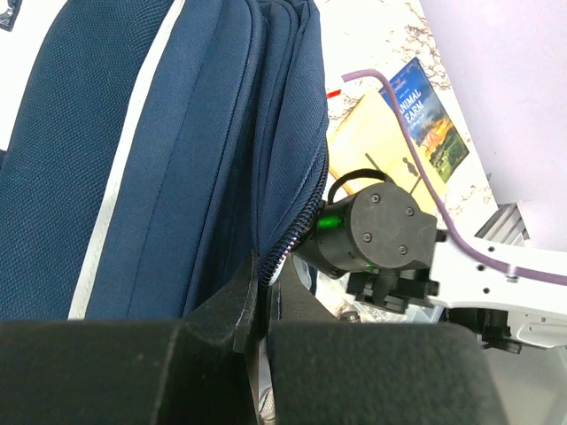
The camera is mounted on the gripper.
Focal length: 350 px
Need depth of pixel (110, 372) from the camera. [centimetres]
3.1cm.
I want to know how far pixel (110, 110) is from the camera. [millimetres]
170mm.
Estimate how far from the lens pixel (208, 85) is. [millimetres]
169mm.
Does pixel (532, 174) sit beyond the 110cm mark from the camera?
No.
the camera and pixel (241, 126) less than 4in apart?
No.
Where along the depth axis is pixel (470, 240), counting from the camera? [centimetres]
28.2cm.
